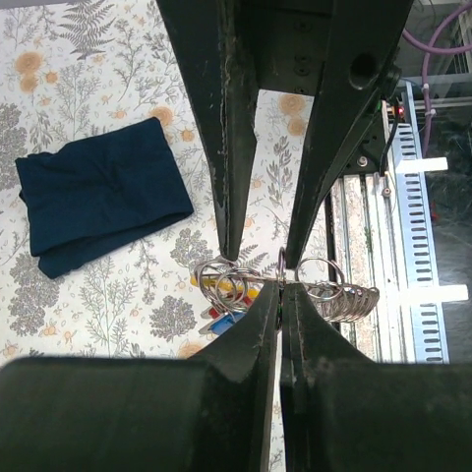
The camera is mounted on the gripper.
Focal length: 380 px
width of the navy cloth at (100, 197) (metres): 0.215
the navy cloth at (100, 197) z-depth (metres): 0.524
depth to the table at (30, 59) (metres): 0.632
